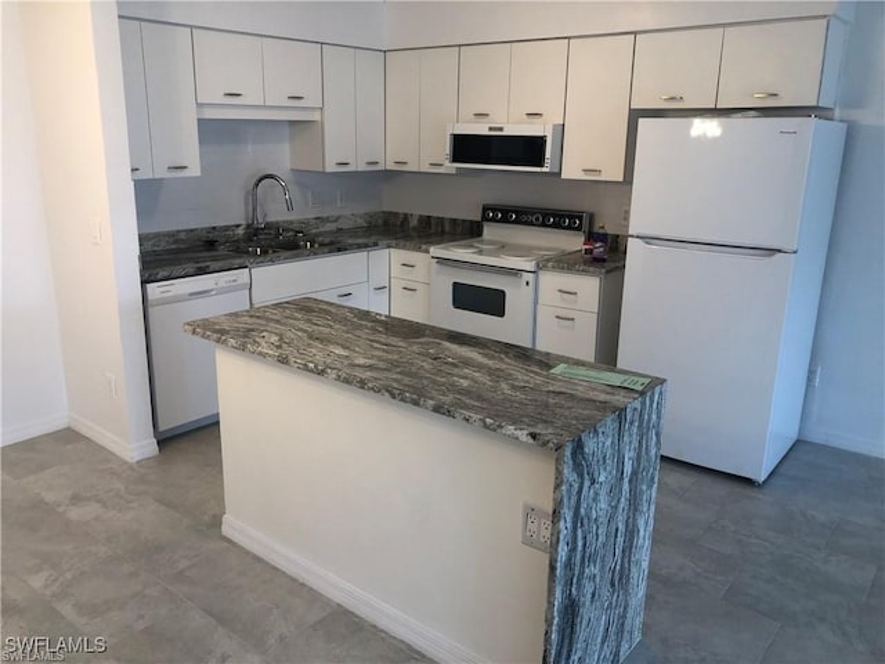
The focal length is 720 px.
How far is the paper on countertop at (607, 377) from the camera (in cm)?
218.9
